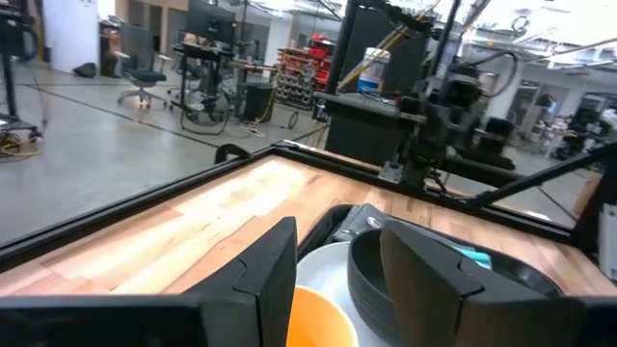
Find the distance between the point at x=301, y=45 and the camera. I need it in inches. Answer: 209.3 in.
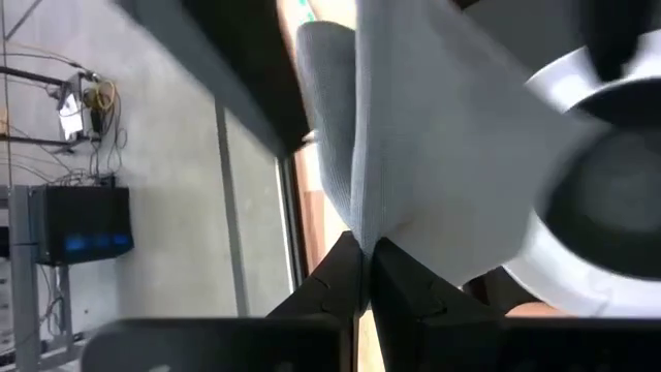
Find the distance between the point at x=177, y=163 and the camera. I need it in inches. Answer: 94.3 in.
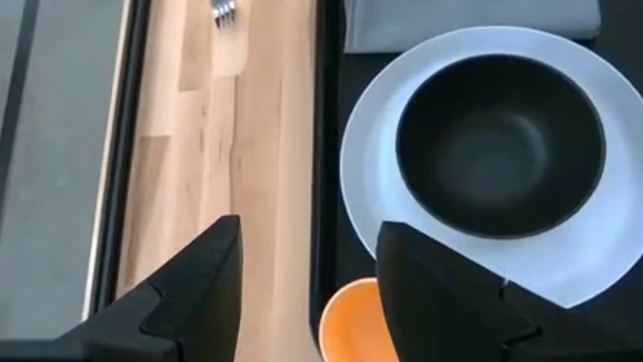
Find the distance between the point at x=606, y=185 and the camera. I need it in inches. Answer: 18.2 in.
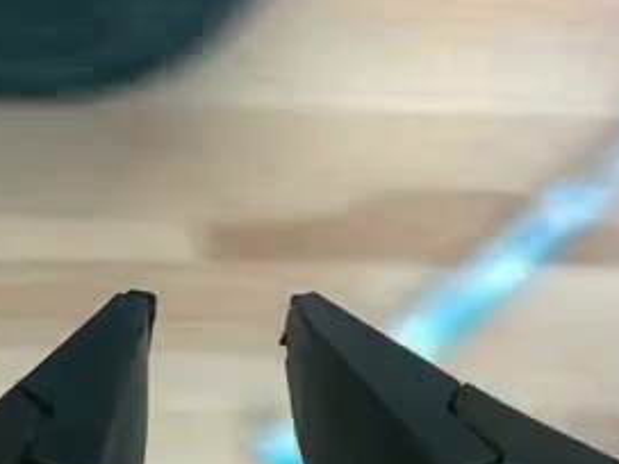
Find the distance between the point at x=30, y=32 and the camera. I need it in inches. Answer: 8.1 in.
